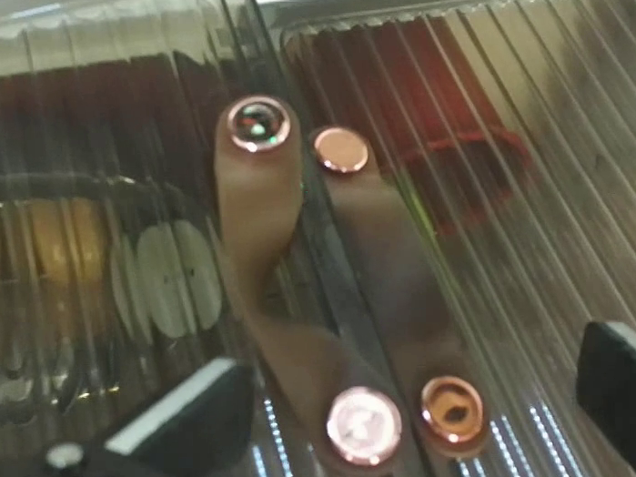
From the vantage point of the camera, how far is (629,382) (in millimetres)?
144

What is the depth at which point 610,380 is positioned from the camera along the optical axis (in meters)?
0.15

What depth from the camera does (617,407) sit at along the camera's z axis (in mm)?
148

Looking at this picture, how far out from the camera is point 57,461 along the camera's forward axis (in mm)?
97
